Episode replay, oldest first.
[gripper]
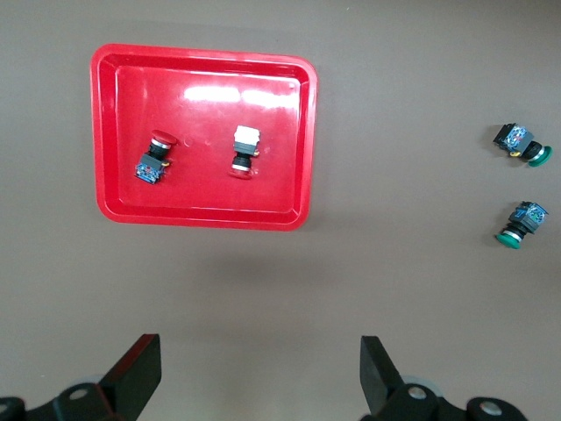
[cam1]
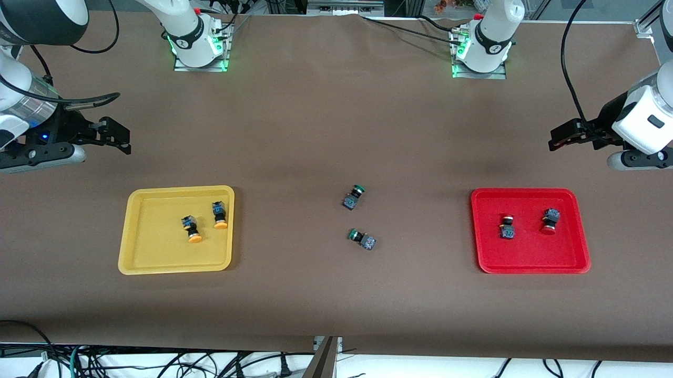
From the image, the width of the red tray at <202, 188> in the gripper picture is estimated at 333 mm.
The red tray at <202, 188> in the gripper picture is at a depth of 556 mm.
